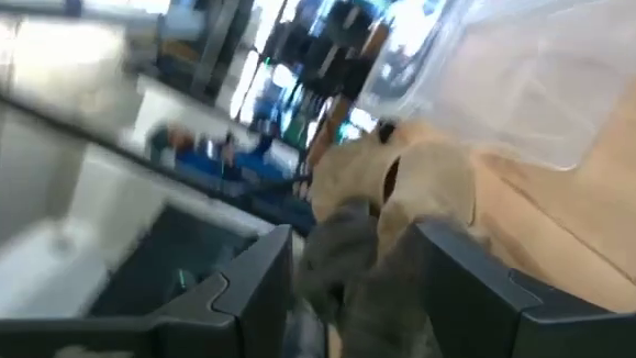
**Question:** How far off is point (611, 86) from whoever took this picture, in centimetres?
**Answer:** 27.2

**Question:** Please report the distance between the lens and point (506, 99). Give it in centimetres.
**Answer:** 40.1

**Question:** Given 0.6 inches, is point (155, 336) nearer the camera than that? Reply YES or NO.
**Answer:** NO

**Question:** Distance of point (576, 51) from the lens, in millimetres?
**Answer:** 325

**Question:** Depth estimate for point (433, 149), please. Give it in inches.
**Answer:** 20.6

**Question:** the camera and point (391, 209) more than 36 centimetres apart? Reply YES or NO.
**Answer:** YES

